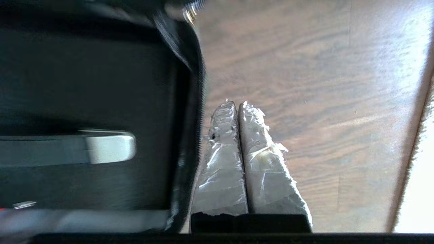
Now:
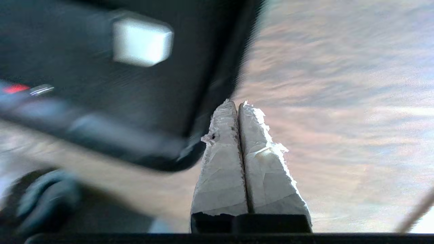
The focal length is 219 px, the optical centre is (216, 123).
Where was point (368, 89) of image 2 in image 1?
[311, 115]
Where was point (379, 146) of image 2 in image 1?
[339, 157]
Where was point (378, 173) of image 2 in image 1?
[349, 179]
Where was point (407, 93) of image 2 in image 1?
[342, 111]
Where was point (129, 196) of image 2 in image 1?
out of view
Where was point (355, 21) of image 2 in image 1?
[281, 70]
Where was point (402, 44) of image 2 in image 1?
[322, 77]
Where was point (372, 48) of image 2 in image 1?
[301, 85]
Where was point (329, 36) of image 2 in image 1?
[265, 85]
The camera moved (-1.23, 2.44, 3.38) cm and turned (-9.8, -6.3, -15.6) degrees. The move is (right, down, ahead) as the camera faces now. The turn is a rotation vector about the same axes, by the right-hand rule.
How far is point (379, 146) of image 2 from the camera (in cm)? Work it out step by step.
In image 1: (339, 157)
Lens distortion: small
With the camera's turn undone = (339, 157) rotated by (9.8, 6.3, 15.6) degrees = (359, 157)
Parallax in x = 359 - 379 = -20 px
Pixels from centre = 359 - 216 = 143 px
Depth = (focal length * move right - pixels from centre * move ahead) / parallax = (219 * (-1.23) - 143 * 3.38) / (-20) = (-269.37 - 483.34) / (-20) = -752.71 / (-20) = 37.6 cm
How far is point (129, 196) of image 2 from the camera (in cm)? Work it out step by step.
In image 1: out of view, so can't triangulate
Depth by eye ~ 56.4 cm
